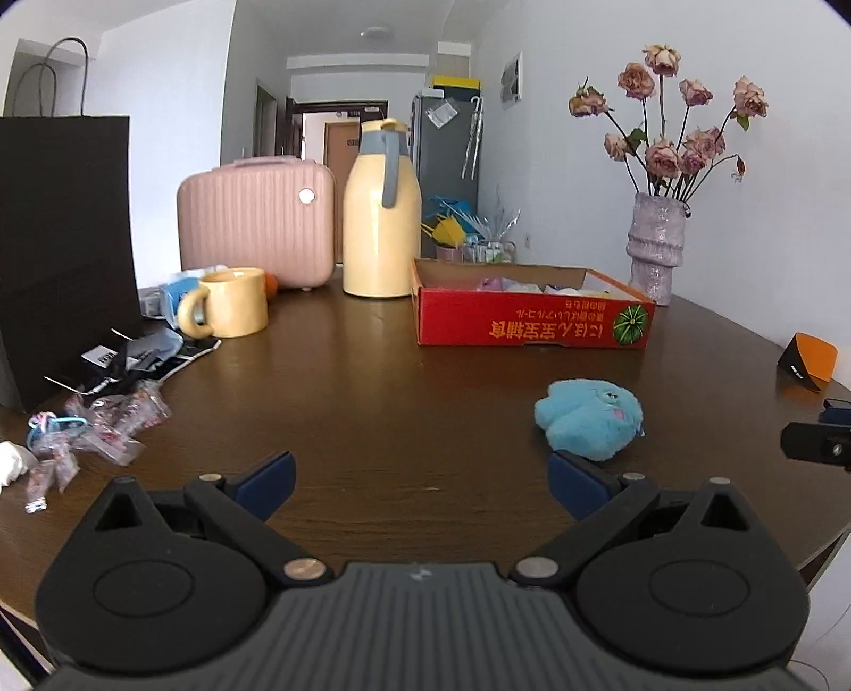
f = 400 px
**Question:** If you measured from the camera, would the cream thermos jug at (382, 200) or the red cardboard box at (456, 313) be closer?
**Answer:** The red cardboard box is nearer the lens.

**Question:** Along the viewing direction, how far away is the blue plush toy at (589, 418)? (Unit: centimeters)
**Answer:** Approximately 27.6 centimeters.

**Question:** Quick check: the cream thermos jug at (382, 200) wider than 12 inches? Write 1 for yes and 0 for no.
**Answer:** 0

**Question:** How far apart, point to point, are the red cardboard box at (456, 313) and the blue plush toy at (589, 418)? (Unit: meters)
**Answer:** Around 0.229 meters.

